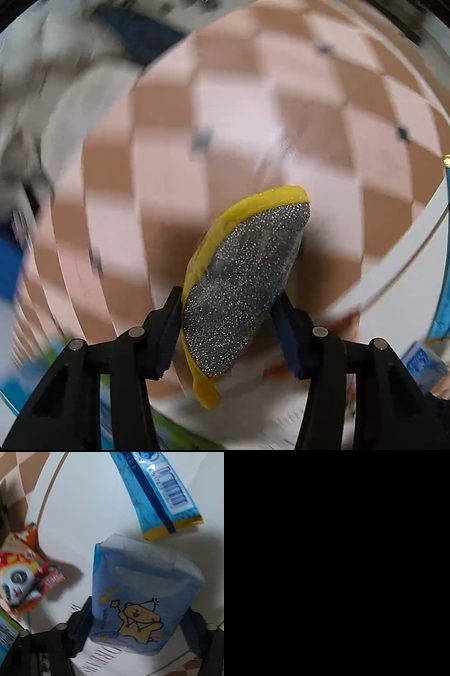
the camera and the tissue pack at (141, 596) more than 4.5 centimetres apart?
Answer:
yes
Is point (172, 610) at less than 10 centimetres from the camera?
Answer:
yes
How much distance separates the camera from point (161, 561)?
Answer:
Looks like 7.0 centimetres.
